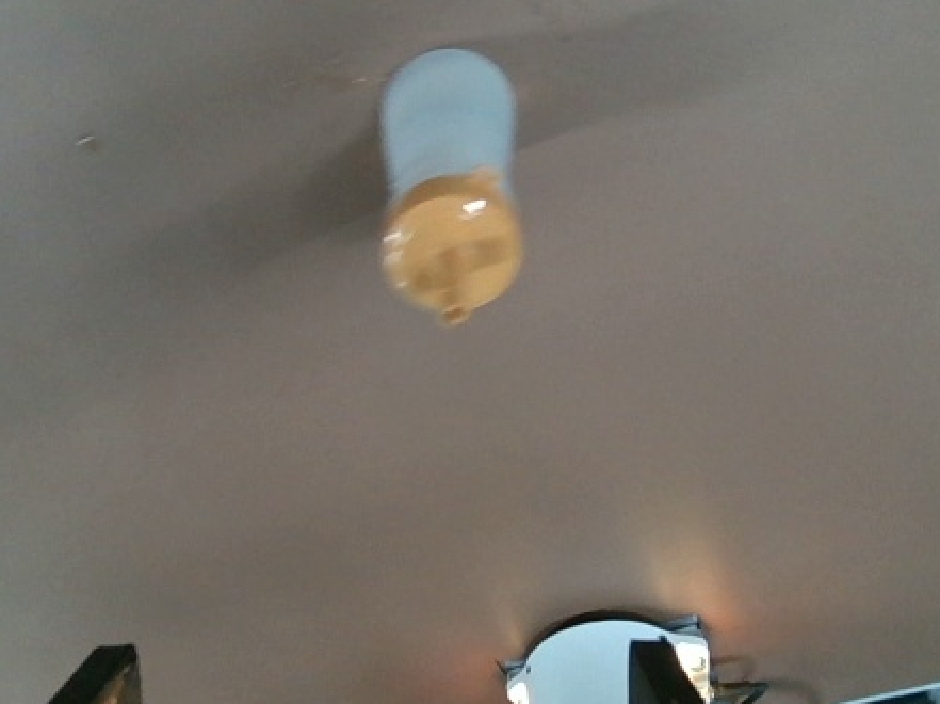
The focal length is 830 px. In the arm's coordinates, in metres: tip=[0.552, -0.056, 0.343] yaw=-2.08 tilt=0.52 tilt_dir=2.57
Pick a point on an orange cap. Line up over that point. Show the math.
Orange cap: at (452, 248)
Where the gripper would land: (422, 209)
Offset right in the picture ≈ 0.012 m
Offset up in the picture ≈ -0.015 m
Picture right, in the arm's axes = (cos(yaw), sin(yaw)) = (cos(-2.08), sin(-2.08)) = (-0.487, -0.873)
Picture up, in the arm's axes = (-sin(yaw), cos(yaw)) = (0.873, -0.487)
Move = offset right * picture right + offset up * picture up = 0.012 * (-0.487, -0.873) + (-0.015) * (0.873, -0.487) = (-0.019, -0.003) m
Goal = tip + move = (0.552, -0.056) + (-0.019, -0.003) = (0.533, -0.059) m
Length of the move = sqrt((-0.019)^2 + (-0.003)^2) = 0.019 m
Lined up to begin with (within 0.02 m)? 0.019 < 0.02, so yes
